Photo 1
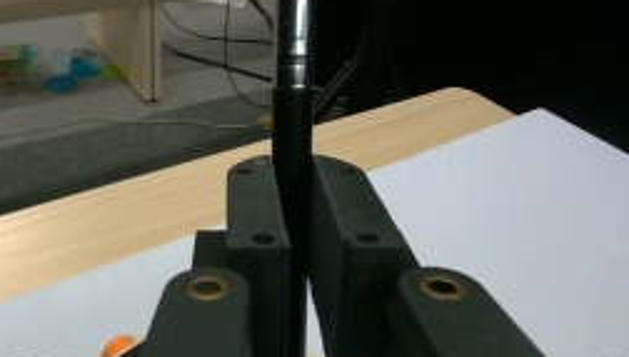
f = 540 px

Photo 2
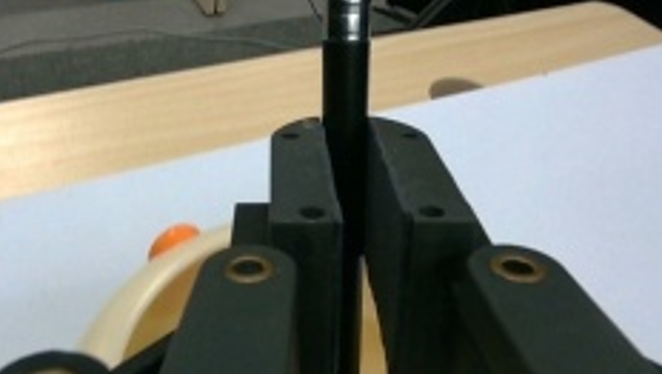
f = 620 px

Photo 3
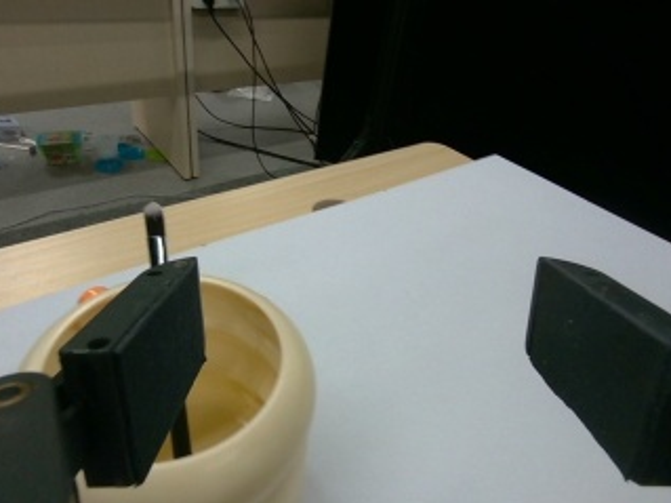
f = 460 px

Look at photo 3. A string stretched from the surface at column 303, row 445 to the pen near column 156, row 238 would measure 9.6 centimetres.
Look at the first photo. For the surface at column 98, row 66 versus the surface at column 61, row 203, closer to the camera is the surface at column 61, row 203.
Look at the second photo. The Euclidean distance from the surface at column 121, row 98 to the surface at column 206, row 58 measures 118.7 centimetres.
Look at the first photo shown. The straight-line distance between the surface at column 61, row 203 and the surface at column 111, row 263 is 7.6 centimetres.
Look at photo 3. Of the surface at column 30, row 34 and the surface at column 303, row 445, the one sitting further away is the surface at column 30, row 34.
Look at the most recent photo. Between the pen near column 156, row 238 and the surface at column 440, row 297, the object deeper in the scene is the surface at column 440, row 297.
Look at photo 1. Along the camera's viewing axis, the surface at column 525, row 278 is 38.3 centimetres out.
